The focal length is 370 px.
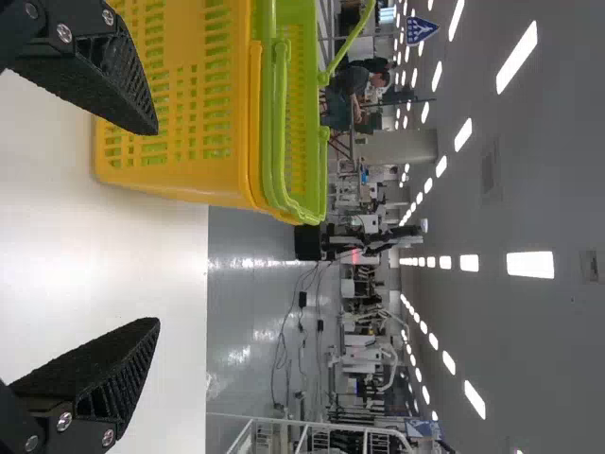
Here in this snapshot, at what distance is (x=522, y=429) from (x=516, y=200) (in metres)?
2.713

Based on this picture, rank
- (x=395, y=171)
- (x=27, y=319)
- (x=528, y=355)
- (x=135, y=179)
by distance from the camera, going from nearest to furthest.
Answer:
(x=27, y=319), (x=135, y=179), (x=528, y=355), (x=395, y=171)

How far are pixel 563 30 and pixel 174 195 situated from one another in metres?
4.216

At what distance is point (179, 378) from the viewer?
554mm

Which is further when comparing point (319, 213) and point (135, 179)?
point (319, 213)

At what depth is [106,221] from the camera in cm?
41.0

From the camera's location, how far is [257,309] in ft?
10.244

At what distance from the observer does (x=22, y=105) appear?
31.6cm

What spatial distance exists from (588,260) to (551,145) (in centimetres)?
122.8

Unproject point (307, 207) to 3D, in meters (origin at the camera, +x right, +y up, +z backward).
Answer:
(0.001, 0.025, -0.547)

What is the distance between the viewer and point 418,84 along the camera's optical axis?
795.3cm

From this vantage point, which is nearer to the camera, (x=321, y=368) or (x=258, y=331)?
(x=258, y=331)

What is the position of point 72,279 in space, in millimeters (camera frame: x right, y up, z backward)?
(-231, -54, -365)

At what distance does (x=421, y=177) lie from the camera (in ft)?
25.454

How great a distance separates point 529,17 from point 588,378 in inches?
144.26

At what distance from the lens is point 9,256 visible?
305mm

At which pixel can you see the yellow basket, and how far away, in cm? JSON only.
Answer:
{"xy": [189, 104], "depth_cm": 34.5}

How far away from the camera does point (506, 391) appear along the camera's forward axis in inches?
188.19
